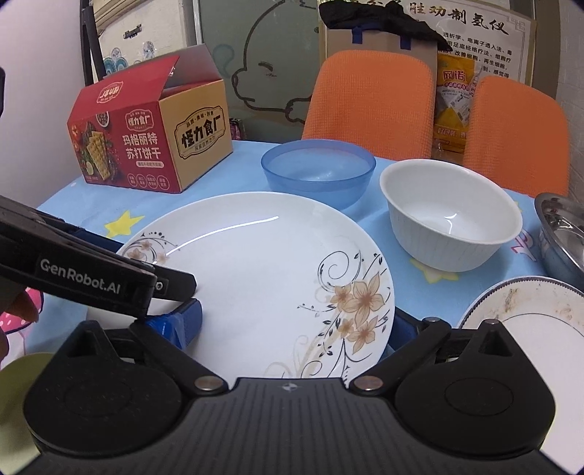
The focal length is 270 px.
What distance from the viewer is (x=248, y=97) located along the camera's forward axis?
1384mm

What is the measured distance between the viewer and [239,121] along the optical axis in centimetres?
144.9

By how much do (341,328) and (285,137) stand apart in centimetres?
145.6

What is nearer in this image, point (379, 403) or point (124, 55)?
point (379, 403)

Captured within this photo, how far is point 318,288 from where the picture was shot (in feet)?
0.50

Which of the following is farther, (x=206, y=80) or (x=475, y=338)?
(x=206, y=80)

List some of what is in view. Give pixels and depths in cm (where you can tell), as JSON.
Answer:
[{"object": "large flowered plate", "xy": [262, 278], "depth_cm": 16.4}, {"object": "white bowl", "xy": [453, 223], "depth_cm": 21.1}, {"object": "blue plastic bowl", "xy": [318, 172], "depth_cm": 28.4}, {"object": "soiled small plate", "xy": [529, 314]}]

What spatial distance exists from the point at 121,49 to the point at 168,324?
97.84 inches

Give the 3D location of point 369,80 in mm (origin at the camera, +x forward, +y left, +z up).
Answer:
(637, -216, 431)

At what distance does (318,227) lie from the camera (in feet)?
0.56

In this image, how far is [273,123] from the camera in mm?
1430

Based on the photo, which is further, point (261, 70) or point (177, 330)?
point (261, 70)

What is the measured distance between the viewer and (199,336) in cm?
13.6

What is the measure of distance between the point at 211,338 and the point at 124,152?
26.8cm

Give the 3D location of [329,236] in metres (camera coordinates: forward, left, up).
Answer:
(0.166, -0.024, 0.001)

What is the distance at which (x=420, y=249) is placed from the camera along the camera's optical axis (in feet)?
0.54

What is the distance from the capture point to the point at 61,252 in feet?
0.23
